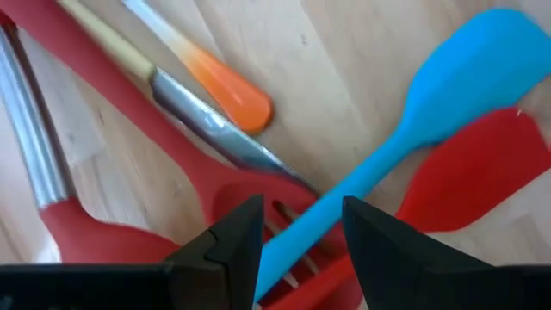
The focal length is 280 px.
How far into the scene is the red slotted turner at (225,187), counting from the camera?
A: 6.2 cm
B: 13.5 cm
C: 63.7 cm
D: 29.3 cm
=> B: 13.5 cm
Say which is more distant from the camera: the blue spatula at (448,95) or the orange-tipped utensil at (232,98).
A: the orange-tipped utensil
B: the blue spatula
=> A: the orange-tipped utensil
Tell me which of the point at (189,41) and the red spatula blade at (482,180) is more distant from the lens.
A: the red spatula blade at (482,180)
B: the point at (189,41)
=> B: the point at (189,41)
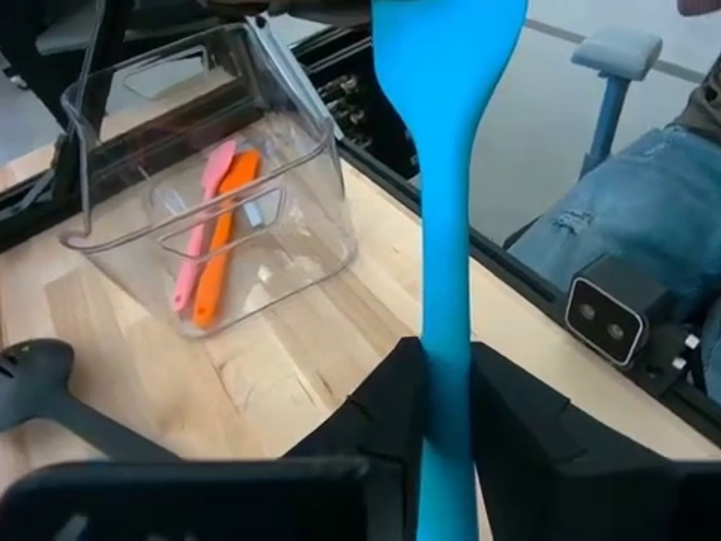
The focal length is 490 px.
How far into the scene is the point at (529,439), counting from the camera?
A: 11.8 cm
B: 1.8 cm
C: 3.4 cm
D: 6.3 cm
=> D: 6.3 cm
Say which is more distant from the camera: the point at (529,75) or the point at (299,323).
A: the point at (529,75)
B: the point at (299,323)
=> A: the point at (529,75)
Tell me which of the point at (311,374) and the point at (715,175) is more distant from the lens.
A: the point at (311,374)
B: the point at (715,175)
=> B: the point at (715,175)
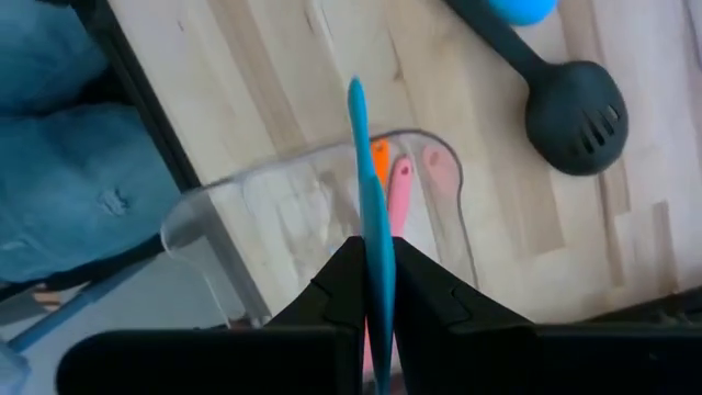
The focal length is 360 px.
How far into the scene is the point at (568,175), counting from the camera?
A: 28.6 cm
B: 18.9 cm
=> A: 28.6 cm
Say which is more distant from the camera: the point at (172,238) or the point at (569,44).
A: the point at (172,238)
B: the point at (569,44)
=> A: the point at (172,238)
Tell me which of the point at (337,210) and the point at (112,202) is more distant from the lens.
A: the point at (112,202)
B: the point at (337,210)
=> A: the point at (112,202)
